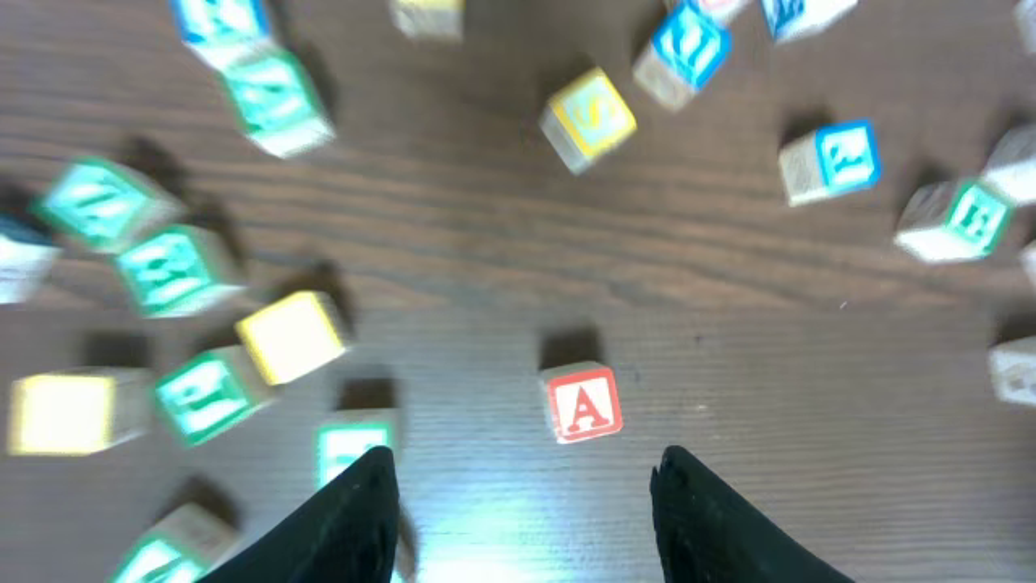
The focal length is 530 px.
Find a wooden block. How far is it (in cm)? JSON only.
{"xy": [81, 410], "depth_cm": 20.7}
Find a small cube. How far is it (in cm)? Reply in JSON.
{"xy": [106, 204], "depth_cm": 20.9}
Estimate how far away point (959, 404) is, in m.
0.288
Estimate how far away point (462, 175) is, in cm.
25.6
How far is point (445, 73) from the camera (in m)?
0.256
